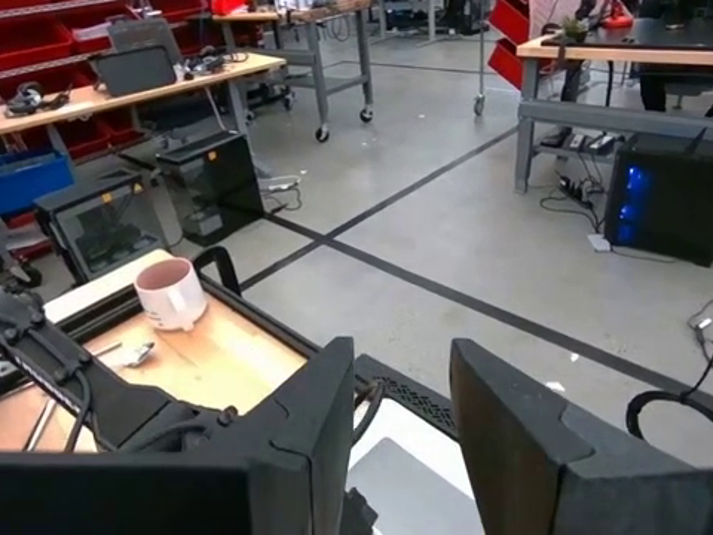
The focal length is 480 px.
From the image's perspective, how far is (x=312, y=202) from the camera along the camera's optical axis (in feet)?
10.210

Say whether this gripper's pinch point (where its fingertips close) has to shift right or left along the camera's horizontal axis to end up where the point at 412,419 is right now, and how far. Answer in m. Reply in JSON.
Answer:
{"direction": "right", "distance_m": 0.054}

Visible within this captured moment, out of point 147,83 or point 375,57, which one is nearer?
point 147,83

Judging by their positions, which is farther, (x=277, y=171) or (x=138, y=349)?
(x=277, y=171)

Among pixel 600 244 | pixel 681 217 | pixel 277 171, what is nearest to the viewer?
pixel 681 217

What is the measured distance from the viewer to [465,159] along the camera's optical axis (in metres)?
3.419

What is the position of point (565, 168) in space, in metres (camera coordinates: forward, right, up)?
(3.014, 1.314, 0.622)

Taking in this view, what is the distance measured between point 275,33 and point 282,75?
0.627 metres

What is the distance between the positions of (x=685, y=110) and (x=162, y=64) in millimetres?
2944

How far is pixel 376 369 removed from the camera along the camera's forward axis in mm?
1066

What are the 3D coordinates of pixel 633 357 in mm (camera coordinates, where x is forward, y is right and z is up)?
(1736, 1010, -328)

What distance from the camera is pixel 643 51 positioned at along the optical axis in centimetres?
208.6

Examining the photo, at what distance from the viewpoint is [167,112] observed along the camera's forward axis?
332.6 cm

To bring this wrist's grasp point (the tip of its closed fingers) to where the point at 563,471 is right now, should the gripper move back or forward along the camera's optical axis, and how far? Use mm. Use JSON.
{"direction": "back", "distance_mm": 51}

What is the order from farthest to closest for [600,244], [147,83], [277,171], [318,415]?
[277,171]
[147,83]
[600,244]
[318,415]

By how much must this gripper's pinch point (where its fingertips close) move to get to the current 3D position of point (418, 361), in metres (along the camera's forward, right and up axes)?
(1.742, 0.227, -0.345)

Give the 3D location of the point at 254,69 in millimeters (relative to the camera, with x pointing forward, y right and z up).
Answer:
(3109, -660, 1286)

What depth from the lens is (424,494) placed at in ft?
1.681

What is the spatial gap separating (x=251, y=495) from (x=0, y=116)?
11.249ft

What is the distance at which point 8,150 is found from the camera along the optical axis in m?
3.037

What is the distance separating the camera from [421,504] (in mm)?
504

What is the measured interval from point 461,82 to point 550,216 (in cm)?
297.4

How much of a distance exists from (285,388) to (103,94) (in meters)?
3.408

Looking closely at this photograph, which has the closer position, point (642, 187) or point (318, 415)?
point (318, 415)

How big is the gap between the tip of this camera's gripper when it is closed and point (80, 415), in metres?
0.376

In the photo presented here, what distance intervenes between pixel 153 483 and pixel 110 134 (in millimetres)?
3883

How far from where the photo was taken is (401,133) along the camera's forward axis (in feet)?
13.228
